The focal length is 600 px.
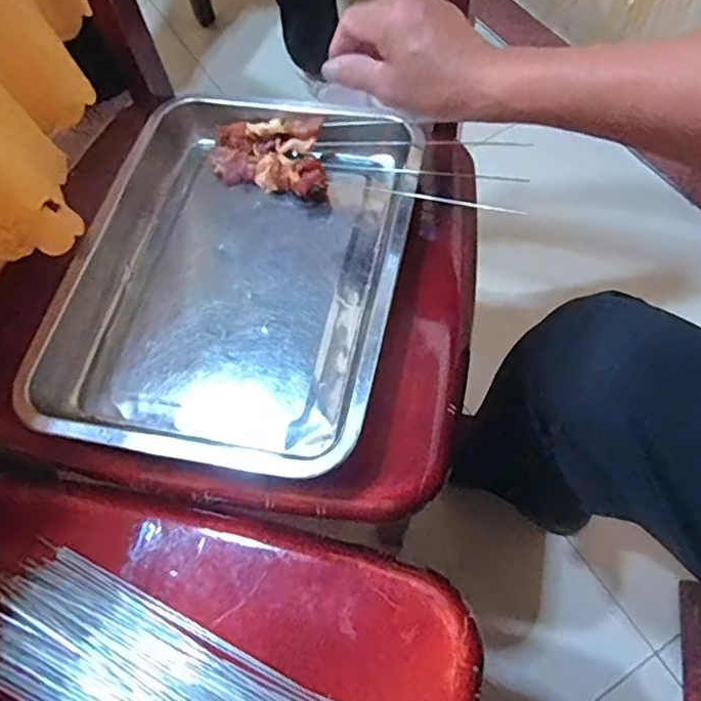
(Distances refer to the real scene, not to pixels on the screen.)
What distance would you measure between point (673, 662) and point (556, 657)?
0.141m

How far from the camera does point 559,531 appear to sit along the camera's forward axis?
808 mm

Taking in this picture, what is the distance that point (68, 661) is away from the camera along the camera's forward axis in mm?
404

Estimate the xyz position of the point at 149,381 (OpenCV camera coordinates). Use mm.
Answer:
(-160, 24, 487)

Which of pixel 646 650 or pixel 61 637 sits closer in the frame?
pixel 61 637

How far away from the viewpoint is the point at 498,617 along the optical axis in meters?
0.773

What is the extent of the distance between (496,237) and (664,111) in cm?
69.6

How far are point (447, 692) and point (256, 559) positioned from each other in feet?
0.499

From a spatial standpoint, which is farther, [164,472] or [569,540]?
[569,540]

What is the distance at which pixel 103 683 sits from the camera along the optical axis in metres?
0.393

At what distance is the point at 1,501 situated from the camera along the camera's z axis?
45.6cm

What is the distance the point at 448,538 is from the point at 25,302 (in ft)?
1.901

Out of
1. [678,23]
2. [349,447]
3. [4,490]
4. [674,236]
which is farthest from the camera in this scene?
[674,236]

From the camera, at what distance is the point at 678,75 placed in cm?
33.9

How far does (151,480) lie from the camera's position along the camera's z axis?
461mm

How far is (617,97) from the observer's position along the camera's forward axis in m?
0.359

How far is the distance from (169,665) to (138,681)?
2.1 centimetres

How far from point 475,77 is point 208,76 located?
43.44 inches

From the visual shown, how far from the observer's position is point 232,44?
4.304ft

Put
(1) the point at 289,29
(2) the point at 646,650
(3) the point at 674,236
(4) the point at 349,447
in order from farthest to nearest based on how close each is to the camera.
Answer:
(1) the point at 289,29 > (3) the point at 674,236 > (2) the point at 646,650 > (4) the point at 349,447

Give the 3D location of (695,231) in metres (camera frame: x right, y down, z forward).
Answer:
(0.580, -0.200, 0.999)

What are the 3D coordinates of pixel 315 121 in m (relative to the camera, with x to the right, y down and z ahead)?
(-0.033, -0.217, 0.572)

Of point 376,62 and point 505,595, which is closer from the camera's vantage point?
point 376,62
